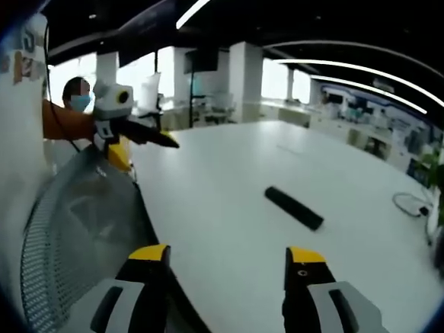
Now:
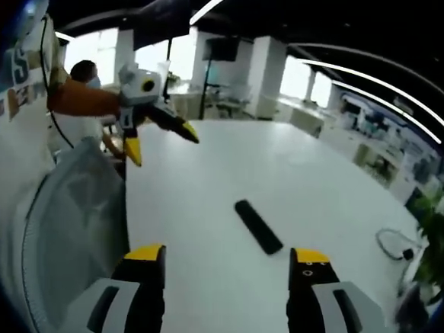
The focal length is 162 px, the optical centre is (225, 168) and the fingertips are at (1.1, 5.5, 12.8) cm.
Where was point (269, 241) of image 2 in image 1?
[309, 217]
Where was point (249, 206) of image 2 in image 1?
[278, 191]
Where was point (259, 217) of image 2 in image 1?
[292, 199]
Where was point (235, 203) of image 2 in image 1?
[265, 191]
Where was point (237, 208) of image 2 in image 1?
[267, 195]
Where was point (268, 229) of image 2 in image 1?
[305, 208]
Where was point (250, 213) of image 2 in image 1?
[282, 197]
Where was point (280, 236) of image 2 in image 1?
[318, 212]
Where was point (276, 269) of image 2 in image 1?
[323, 241]
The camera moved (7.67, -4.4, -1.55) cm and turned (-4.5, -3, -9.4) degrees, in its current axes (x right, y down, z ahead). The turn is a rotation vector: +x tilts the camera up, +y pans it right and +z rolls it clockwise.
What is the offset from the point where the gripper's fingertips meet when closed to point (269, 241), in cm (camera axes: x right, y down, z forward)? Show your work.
Match in image 1: (309, 217)
Lens distortion: too large to triangulate
Depth ≈ 29.5 cm
Right of the camera ≈ 9.0 cm
Down from the camera ≈ 14.8 cm
Offset = (right, down, depth) - fingertips = (9.0, 14.8, 29.5) - (1.1, 5.5, 12.8) = (7.9, 9.3, 16.7) cm
Would closing now pinch that exact spot? no
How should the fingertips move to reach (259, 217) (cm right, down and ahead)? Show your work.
Match in image 1: (292, 199)
Lens distortion: too large to triangulate
Depth ≈ 34.6 cm
Right of the camera ≈ 7.5 cm
Down from the camera ≈ 11.1 cm
Offset = (right, down, depth) - fingertips = (7.5, 11.1, 34.6) - (1.1, 5.5, 12.8) = (6.4, 5.6, 21.8) cm
Would closing now pinch that exact spot? no
